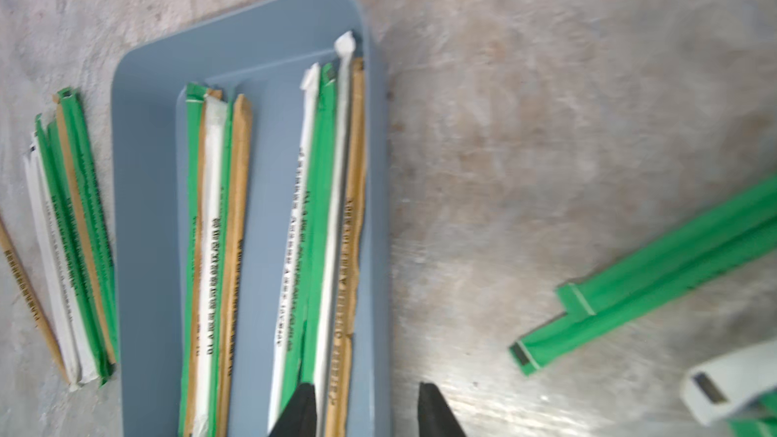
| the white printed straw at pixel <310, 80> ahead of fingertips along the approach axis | 14.1 cm. |
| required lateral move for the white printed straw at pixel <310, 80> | Left. |
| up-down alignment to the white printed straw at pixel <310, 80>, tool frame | 6.5 cm up. |
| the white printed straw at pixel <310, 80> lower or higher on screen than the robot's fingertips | Higher. |
